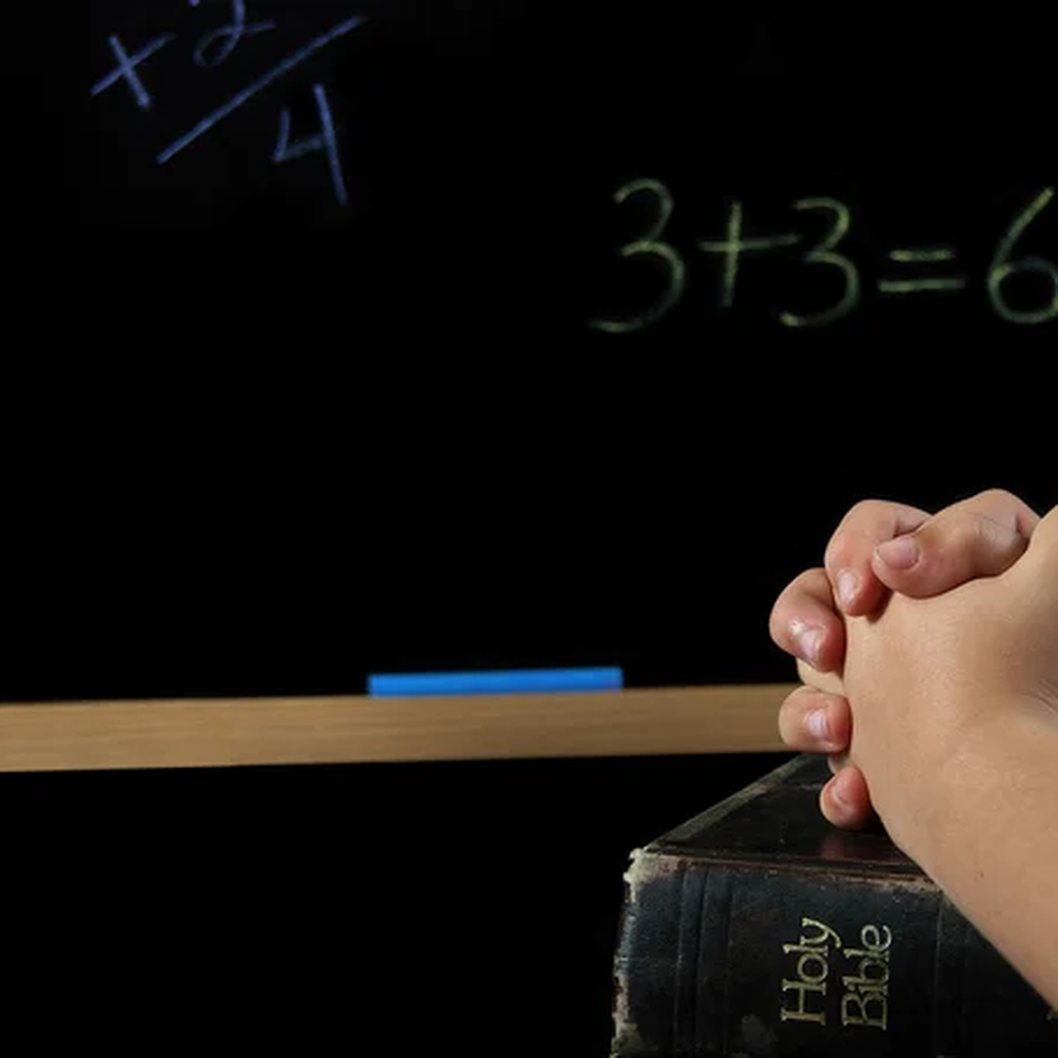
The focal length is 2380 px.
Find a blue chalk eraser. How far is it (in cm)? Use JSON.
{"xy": [494, 682], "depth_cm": 117.3}
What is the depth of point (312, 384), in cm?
115.7
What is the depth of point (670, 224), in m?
1.170
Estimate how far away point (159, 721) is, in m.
1.144
